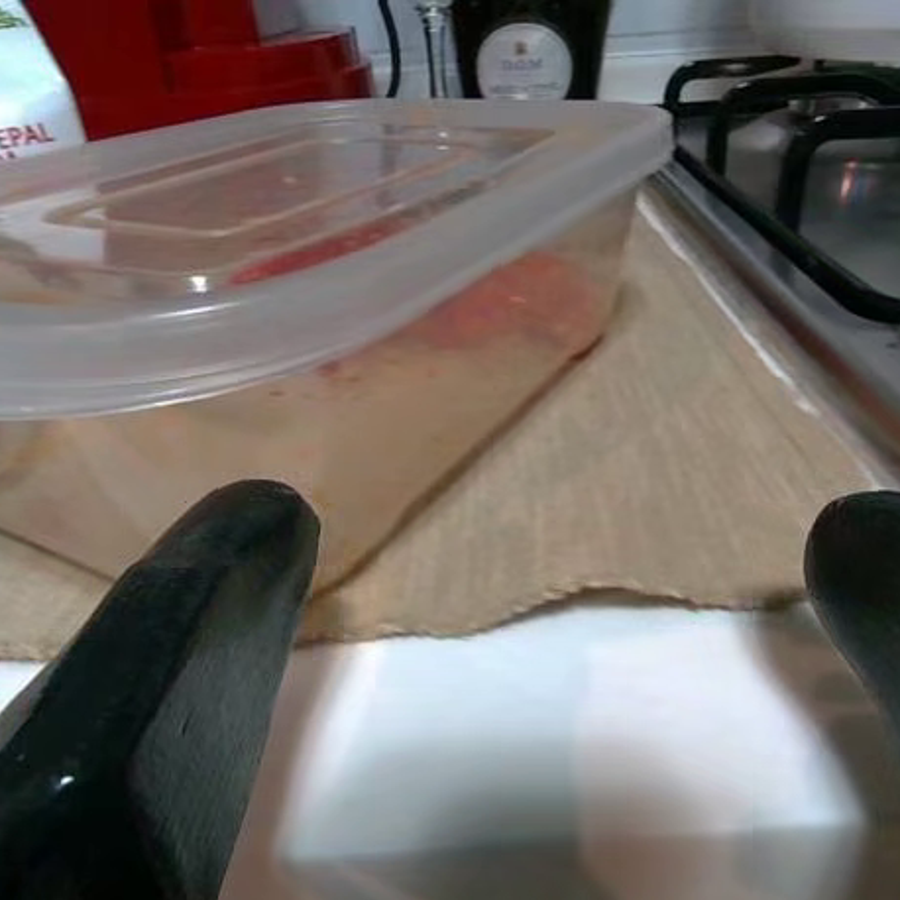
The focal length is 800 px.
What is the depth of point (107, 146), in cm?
20.9
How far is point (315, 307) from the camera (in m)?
0.10
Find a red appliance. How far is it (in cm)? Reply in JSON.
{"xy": [150, 63], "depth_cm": 36.9}
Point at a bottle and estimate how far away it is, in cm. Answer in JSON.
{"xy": [521, 48], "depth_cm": 46.0}
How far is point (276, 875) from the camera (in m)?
0.10
